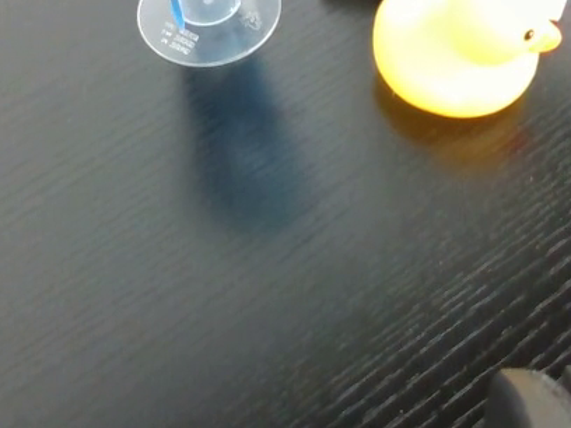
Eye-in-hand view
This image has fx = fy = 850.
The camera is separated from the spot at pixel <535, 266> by 24.8 cm.
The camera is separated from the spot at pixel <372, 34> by 29.8 cm.
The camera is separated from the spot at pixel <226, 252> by 25.7 cm.
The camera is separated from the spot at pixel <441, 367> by 23.4 cm.
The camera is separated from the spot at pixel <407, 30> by 26.6 cm.
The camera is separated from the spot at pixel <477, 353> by 23.6 cm.
